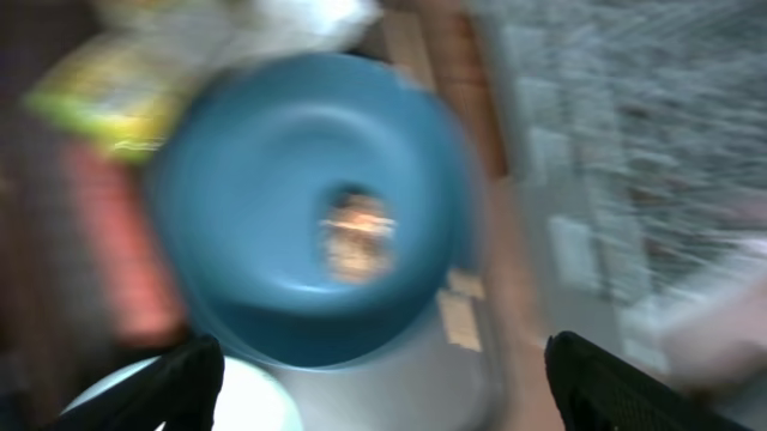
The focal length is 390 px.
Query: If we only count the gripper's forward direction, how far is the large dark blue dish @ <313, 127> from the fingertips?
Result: 8.4 in.
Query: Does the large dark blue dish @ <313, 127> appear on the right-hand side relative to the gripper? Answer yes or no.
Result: No.
